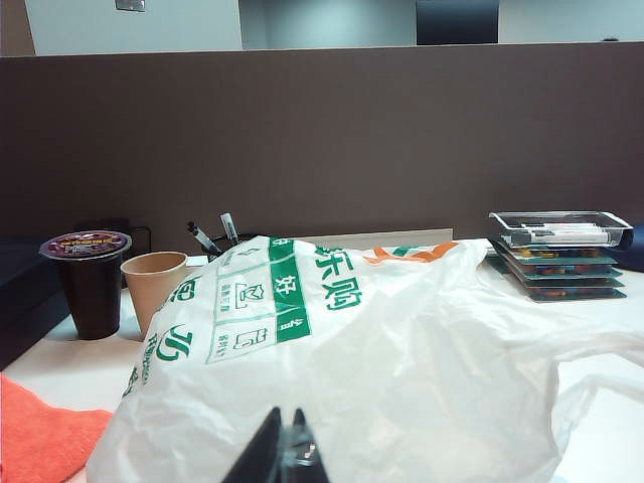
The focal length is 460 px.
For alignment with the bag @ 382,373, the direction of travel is right.
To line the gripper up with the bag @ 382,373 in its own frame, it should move 3.9 centimeters to the right and 12.3 centimeters down.
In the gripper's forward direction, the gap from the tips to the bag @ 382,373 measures 13.8 centimeters.
